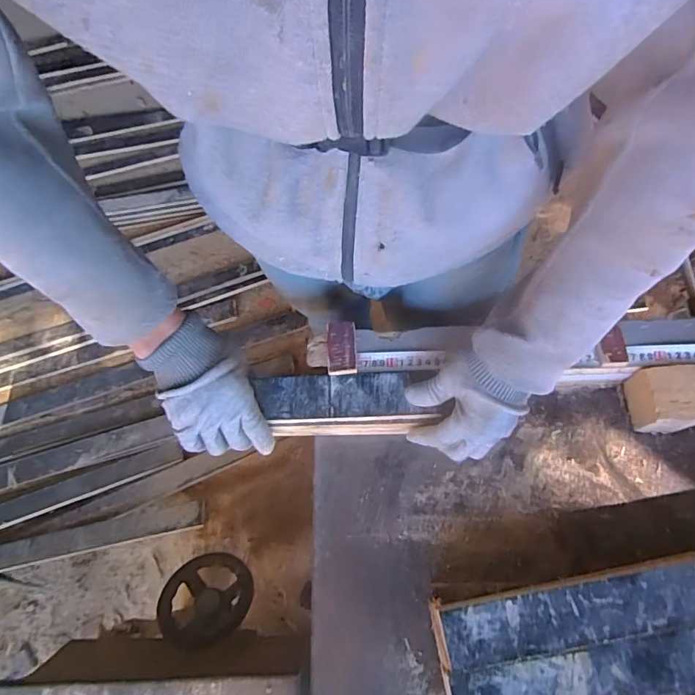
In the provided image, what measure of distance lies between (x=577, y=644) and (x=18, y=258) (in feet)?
1.854

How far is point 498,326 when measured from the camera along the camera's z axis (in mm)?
419

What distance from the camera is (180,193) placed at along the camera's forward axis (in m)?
1.649

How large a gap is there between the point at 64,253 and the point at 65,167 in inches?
2.68

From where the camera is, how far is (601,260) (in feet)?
1.133

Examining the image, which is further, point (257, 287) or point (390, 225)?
point (257, 287)

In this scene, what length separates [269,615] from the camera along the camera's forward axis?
0.944 metres

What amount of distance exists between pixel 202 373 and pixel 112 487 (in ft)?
3.209

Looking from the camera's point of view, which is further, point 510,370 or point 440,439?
point 440,439

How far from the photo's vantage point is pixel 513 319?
1.341 ft

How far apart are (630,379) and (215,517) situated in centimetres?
97.2

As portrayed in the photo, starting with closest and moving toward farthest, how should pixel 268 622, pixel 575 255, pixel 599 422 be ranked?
1. pixel 575 255
2. pixel 599 422
3. pixel 268 622

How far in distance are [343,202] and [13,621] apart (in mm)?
1347

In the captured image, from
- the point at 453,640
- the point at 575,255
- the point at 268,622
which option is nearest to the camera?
the point at 575,255

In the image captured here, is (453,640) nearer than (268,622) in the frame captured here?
Yes

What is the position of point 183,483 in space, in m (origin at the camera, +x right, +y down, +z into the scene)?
(-0.424, 0.352, 1.242)

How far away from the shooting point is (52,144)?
37.3 centimetres

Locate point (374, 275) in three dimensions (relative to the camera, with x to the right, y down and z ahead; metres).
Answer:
(0.027, -0.070, 0.459)

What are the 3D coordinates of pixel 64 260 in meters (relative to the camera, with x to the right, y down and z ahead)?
(-0.224, -0.069, 0.384)

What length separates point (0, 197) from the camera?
335 millimetres

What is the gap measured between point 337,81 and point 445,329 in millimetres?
382

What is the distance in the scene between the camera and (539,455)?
53.7 cm

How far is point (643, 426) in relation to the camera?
20.08 inches
